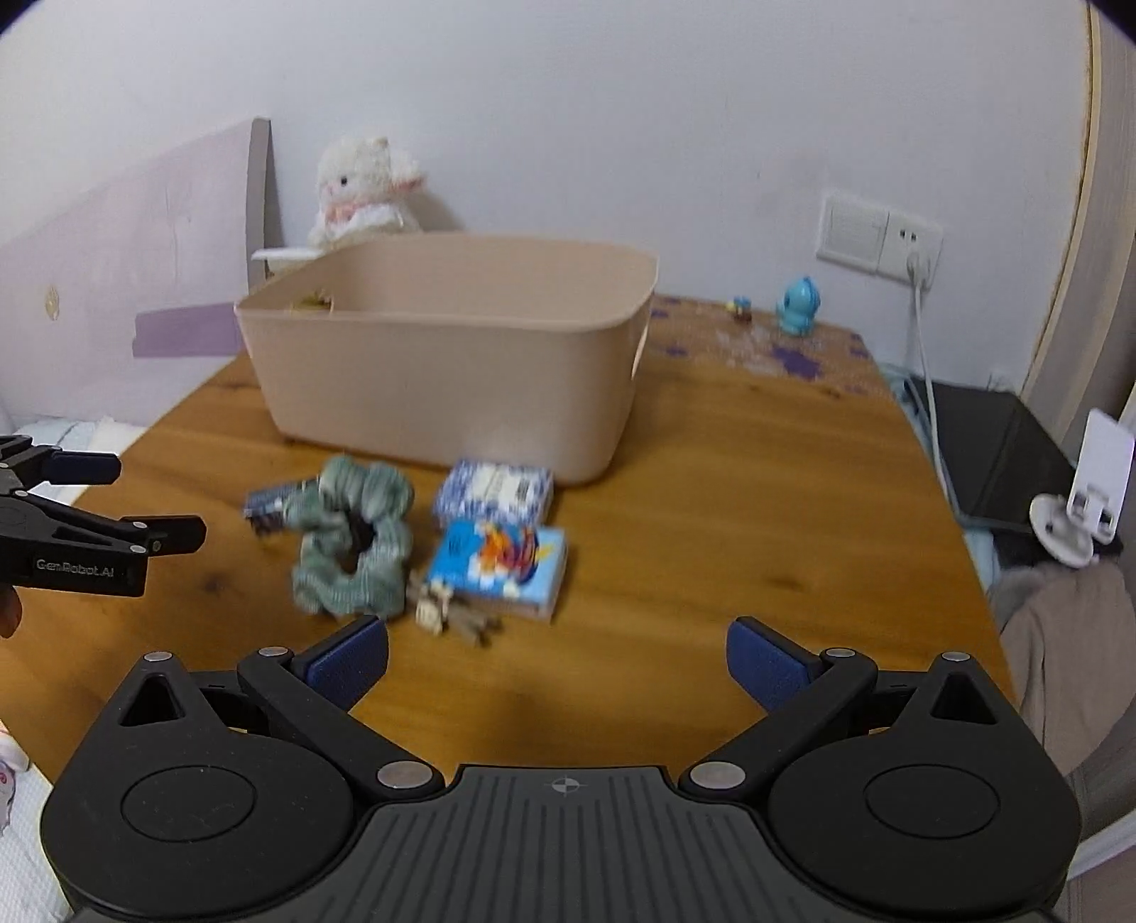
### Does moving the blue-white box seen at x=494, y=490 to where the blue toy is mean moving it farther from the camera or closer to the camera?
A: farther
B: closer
A: farther

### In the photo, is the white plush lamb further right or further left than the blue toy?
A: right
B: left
B: left

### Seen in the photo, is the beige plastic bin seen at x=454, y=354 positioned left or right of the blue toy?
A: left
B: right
A: left

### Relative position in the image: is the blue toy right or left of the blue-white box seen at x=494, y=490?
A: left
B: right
B: right

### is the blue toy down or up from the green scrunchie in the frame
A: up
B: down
A: up

